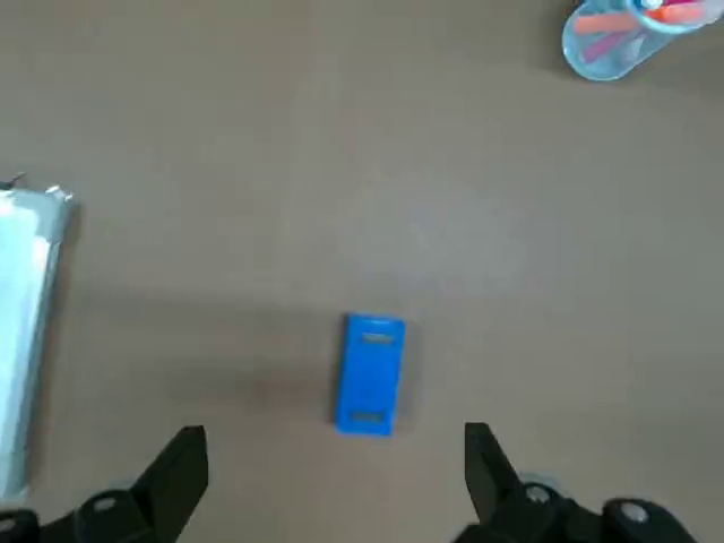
Query: depth from camera for the spot at (493, 35)
In mm, please.
Result: 431 millimetres
Query: depth from camera for the spot at (296, 82)
In mm, please.
Result: 427 millimetres
Query: depth from camera for the spot at (630, 439)
In mm, please.
Result: 433 millimetres
Query: depth from camera for the spot at (292, 229)
In mm, please.
Result: 427 millimetres
